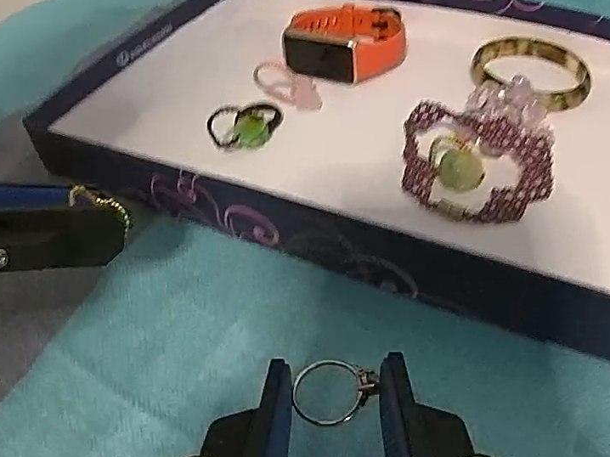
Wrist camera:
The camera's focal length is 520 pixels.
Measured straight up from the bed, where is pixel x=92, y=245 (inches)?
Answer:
1.5
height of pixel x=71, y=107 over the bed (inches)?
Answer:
0.8
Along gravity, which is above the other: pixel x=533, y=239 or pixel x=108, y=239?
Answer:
pixel x=108, y=239
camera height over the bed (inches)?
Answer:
5.4
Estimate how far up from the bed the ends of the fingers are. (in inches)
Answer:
0.6
